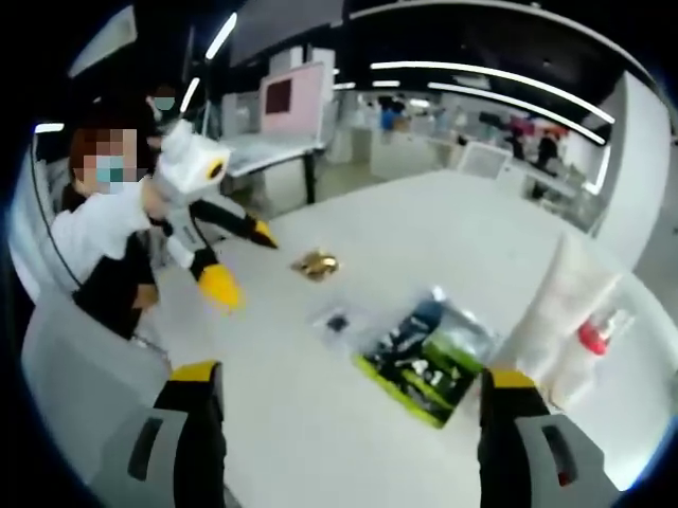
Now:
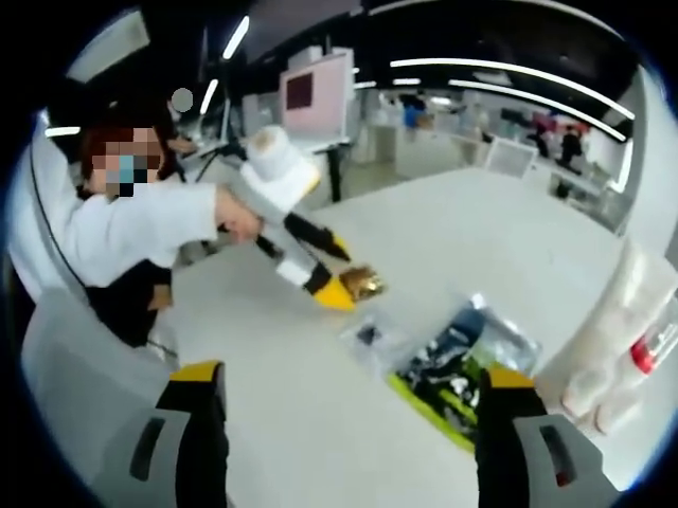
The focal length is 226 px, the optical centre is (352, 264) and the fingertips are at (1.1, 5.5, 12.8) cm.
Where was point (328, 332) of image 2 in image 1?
[300, 321]
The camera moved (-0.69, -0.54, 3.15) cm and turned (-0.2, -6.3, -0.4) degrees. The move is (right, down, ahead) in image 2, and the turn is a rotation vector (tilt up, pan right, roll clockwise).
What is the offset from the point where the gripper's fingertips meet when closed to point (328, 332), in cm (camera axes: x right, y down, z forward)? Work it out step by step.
Match in image 1: (300, 321)
Lens distortion: small
Without the rotation = (300, 321) rotated by (0.2, 6.3, 0.4) degrees = (325, 319)
Disparity in y = 319 − 332 = -13 px
Pixels from centre = 319 − 264 = 55 px
Depth = (focal length × move down − pixels from centre × move ahead) ÷ disparity = (226 × (-0.54) − 55 × 3.15) ÷ (-13) = (-122.04 − 173.25) ÷ (-13) = -295.29 ÷ (-13) = 22.7 cm
Right of the camera ≈ -2.5 cm
Down from the camera ≈ 7.2 cm
From the fingertips = (right, down, depth) − fingertips = (-2.5, 7.2, 22.7) − (1.1, 5.5, 12.8) = (-3.6, 1.7, 9.9) cm
Between the fingers? no
